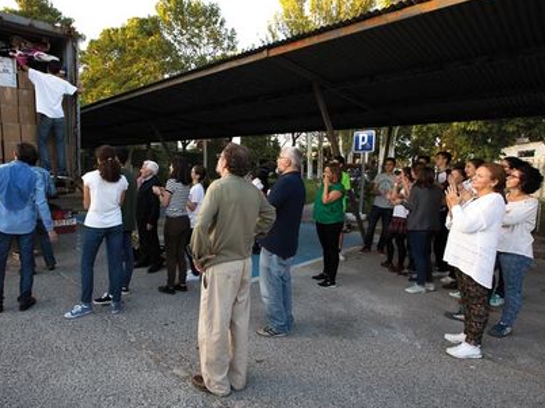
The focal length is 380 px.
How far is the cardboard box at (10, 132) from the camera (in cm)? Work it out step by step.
Opposite edges: (10, 122), (10, 145)
Real span ≈ 35.3 cm
Span in pixels = 145 − 122 = 23 px
Distance = focal length × real span ÷ span in pixels = 380 × 35.3 ÷ 23 = 583.2 cm
